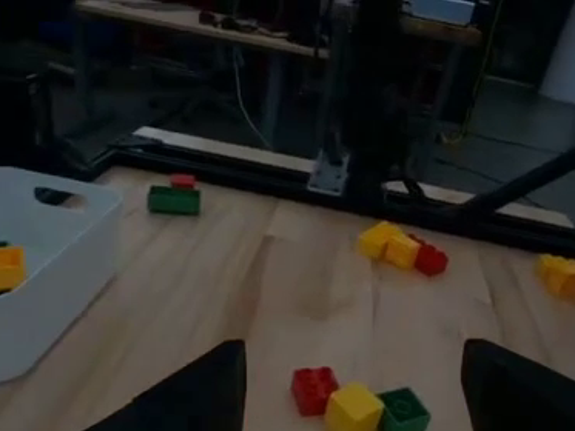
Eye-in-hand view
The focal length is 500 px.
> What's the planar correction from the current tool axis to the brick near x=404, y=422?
right by 5.7 centimetres, down by 17.2 centimetres
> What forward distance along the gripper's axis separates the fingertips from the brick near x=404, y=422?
21.5 centimetres
